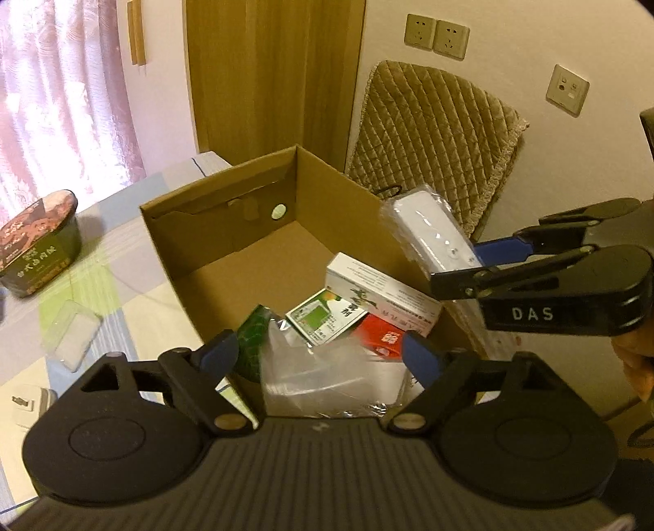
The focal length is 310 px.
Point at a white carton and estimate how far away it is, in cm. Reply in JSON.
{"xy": [382, 295], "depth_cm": 29.7}
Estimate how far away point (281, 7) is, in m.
0.482
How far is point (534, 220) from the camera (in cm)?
60.4
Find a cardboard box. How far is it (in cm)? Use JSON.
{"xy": [230, 259], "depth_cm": 40.3}
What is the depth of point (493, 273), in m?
0.145
